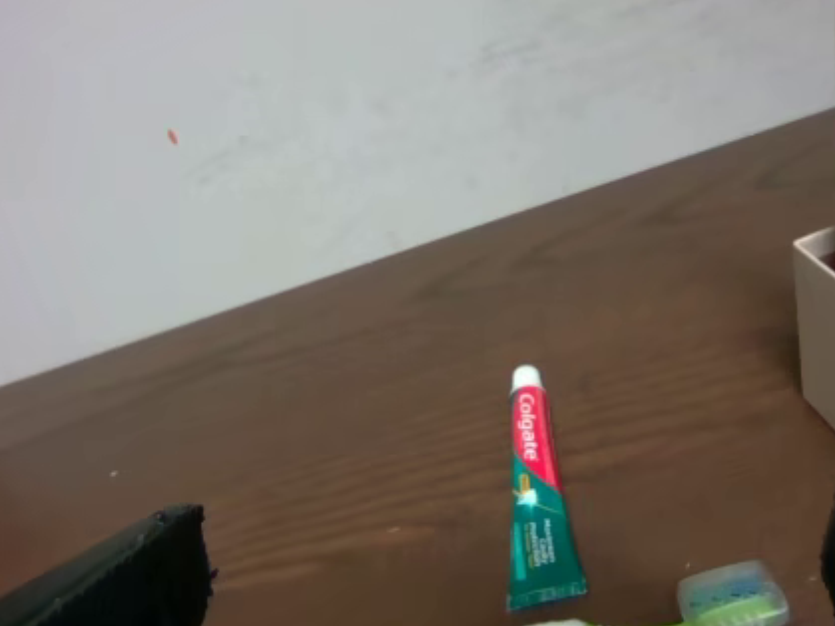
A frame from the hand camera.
In the picture from the camera on the wrist, what's the up/down difference between the toothpaste located at (545,581) and the gripper's direction line?
Down: 6.1 in.

gripper to the toothbrush: go left or go right?
Right.

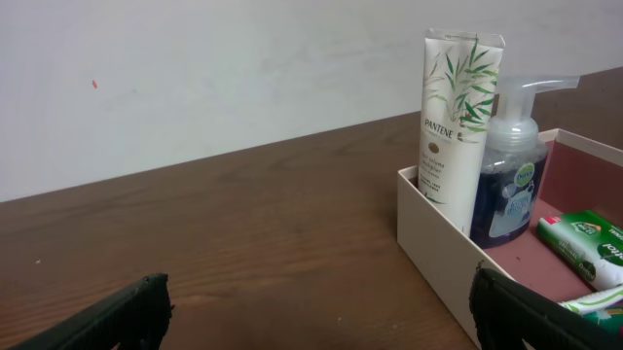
In the picture from the camera on the wrist, what's the up/down difference between the tube located at (463,53) and the gripper's direction line?
Up: 2.1 in.

gripper to the green packet: go left or go right?
Right.

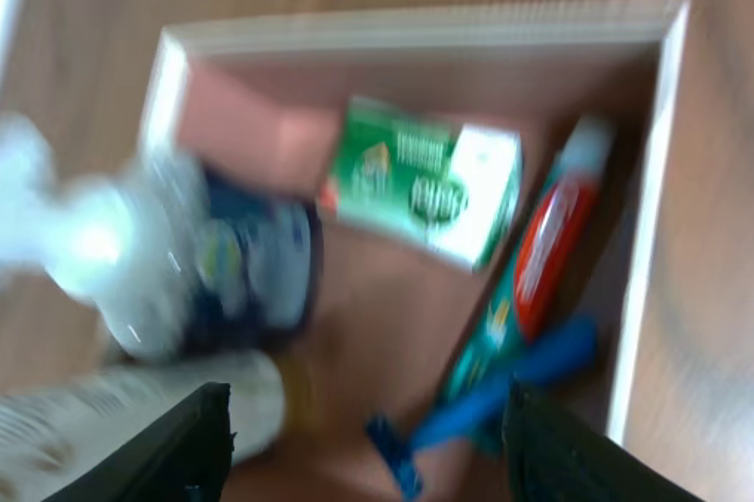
gripper to the green packet: go left or go right?
Right.

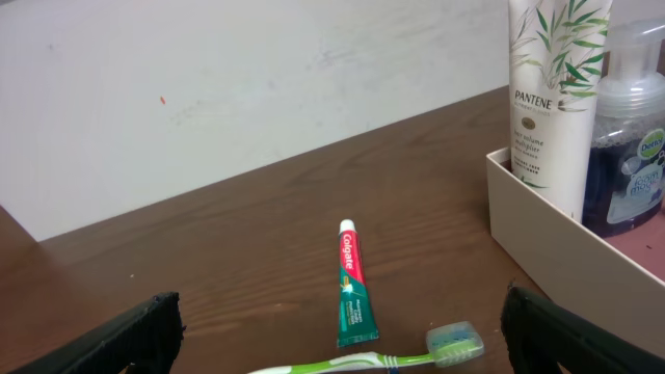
gripper to the green toothbrush: go left or go right?
Right.

